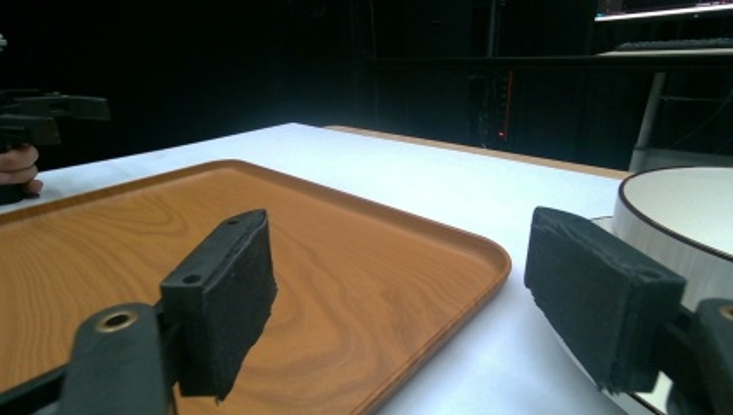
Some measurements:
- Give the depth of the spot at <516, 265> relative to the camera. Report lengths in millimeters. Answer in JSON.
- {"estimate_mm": 245}
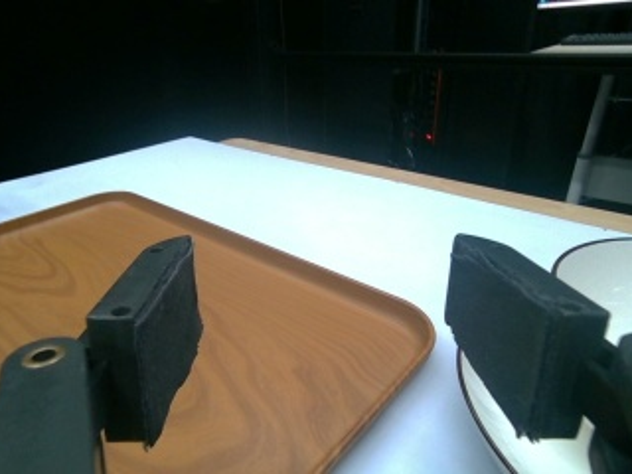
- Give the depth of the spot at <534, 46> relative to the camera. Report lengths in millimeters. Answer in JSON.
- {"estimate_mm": 1446}
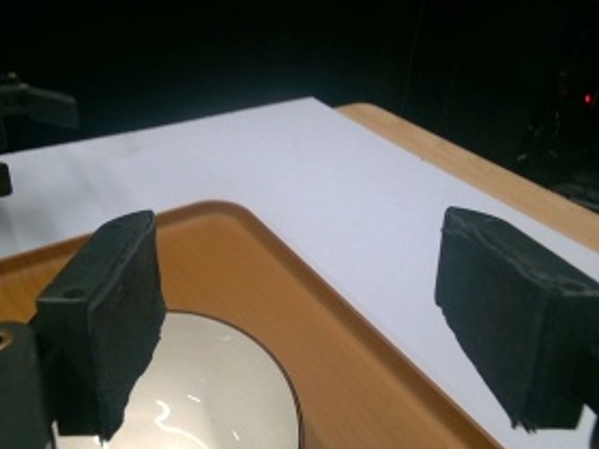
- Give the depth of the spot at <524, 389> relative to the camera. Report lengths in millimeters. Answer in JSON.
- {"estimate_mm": 74}
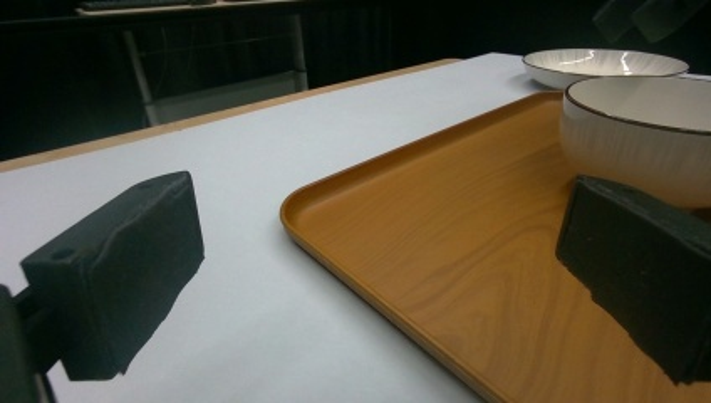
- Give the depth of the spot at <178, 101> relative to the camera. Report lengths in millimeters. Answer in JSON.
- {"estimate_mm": 1568}
